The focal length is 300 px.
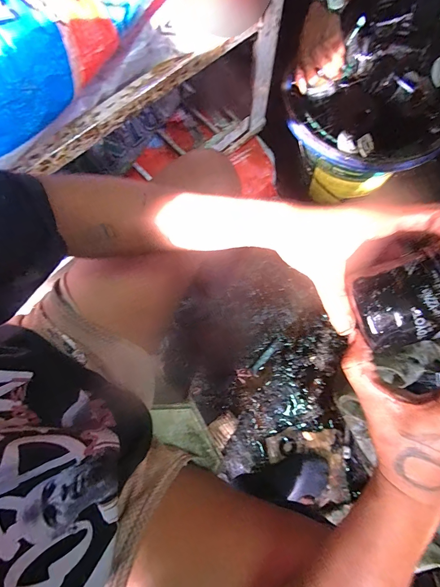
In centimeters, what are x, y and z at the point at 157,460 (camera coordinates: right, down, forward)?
(-8.2, 22.7, 40.9)

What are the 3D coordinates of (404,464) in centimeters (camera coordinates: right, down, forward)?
(13.0, 12.1, 20.0)

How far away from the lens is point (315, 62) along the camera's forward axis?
617mm

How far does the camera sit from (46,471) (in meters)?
0.25

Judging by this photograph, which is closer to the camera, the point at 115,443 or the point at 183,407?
the point at 115,443

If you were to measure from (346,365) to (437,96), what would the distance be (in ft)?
2.34

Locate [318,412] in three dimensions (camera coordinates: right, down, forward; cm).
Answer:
(26.6, 32.3, 78.5)

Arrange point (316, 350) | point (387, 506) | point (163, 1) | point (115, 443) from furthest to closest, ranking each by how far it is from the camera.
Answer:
point (316, 350) > point (163, 1) > point (115, 443) > point (387, 506)

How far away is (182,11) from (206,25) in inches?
2.28

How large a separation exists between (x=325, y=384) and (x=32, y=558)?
73.2 cm

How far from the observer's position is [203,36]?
497 mm

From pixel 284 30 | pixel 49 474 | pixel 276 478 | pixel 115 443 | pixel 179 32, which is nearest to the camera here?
pixel 49 474

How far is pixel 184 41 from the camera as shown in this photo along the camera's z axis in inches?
19.16

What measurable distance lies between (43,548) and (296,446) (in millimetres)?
644

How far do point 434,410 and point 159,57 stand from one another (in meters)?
0.56

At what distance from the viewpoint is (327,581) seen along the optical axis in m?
0.21

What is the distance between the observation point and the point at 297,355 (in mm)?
841

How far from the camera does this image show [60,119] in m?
0.49

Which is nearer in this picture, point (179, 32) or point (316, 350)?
point (179, 32)

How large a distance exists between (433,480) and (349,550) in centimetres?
8.0

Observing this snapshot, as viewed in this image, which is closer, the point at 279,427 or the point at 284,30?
the point at 284,30

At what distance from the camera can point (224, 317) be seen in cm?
87.7

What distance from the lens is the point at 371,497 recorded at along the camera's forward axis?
217mm
